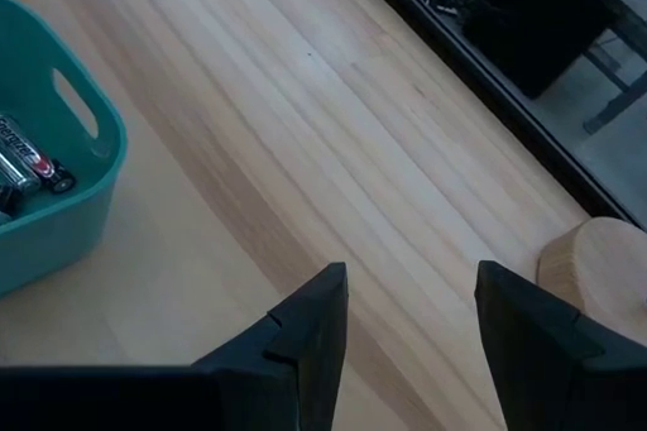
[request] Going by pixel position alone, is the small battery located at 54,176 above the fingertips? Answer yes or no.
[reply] yes
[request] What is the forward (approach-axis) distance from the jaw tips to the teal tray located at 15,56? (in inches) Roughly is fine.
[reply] approximately 3 inches
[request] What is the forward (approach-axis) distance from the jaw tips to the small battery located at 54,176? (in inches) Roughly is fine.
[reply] approximately 3 inches
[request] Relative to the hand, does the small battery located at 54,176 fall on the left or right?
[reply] left
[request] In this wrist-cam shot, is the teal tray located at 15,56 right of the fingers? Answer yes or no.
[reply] no
